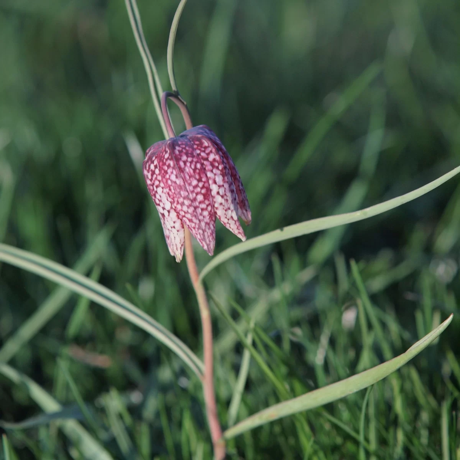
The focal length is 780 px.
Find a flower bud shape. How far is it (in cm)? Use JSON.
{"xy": [195, 188], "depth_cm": 23.9}
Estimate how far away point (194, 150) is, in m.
0.238
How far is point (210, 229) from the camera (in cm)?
24.2
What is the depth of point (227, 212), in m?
0.242
